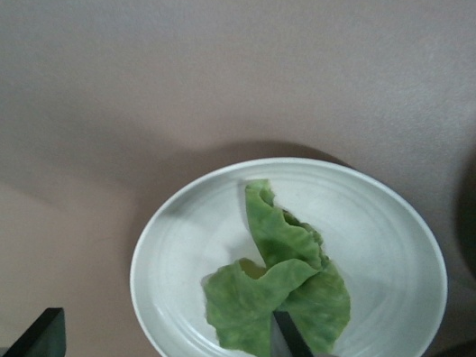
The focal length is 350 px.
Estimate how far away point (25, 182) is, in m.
0.258
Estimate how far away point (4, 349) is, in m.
0.335
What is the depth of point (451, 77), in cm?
18.8
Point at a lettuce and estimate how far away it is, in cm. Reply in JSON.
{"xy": [298, 281], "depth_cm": 21.9}
